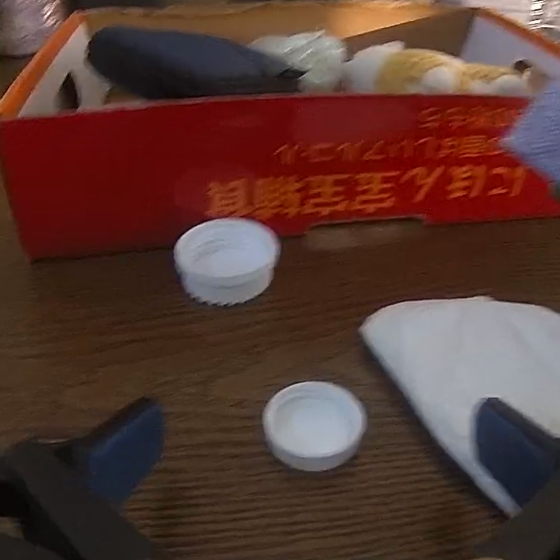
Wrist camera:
If I crop a thin strip at a time from the left side, which of the plush toy or the small white cap located at (314, 432) stays in the picture longer?
the plush toy
Which has fewer pixel columns between it and the image's left edge: the plush toy or the small white cap located at (314, 432)?
the small white cap
The white folded cloth located at (503, 357) would fall on which page of a book spread, left or right, if the image is printed mirrored?
left
